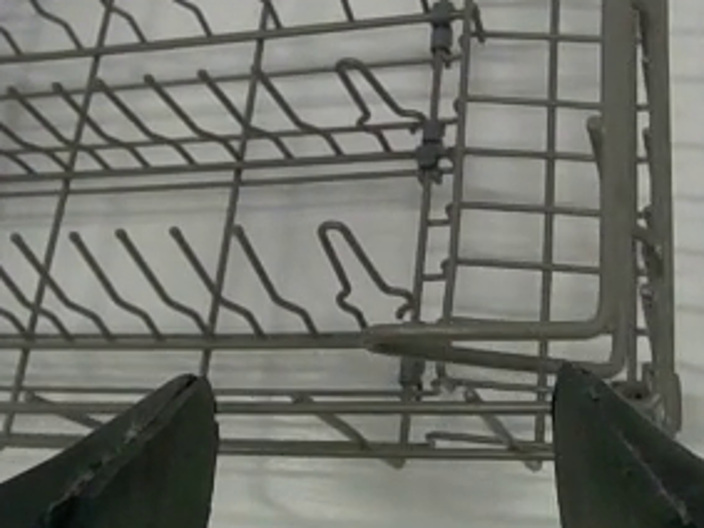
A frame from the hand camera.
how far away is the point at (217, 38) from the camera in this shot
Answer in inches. The point at (217, 38) sits about 22.6in away.
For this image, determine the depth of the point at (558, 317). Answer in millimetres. I'd say 458mm.
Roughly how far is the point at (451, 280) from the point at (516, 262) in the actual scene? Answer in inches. 1.4in
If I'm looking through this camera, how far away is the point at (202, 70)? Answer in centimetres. 56.8cm.
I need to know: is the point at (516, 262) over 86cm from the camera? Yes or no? No
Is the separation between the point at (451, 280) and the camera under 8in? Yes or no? No
